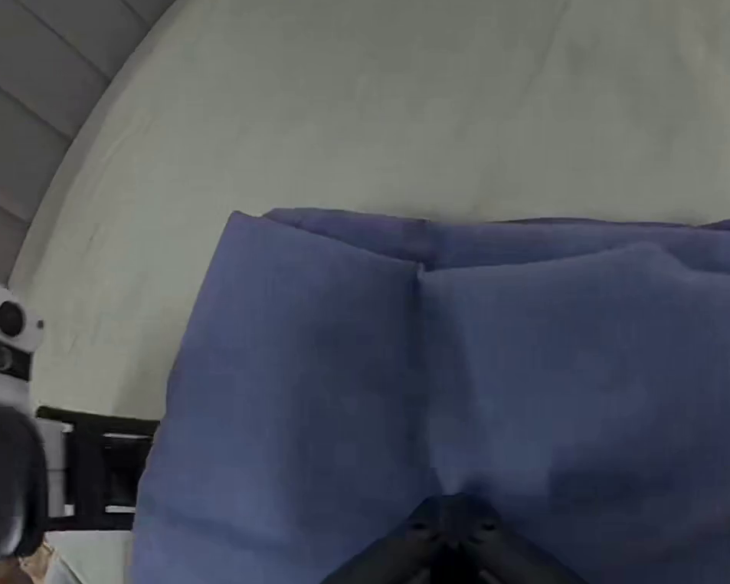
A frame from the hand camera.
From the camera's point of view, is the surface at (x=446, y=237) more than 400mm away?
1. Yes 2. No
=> 2.
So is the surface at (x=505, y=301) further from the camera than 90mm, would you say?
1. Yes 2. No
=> 1.
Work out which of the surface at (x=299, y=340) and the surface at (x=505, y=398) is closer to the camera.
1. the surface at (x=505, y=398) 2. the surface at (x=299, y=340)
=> 1.
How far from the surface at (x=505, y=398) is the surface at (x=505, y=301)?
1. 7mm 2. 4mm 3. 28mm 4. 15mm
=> 3.
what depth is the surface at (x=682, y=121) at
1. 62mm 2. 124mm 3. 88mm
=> 2.
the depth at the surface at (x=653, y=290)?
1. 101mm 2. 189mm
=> 1.
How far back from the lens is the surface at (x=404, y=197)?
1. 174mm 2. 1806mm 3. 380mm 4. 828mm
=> 1.
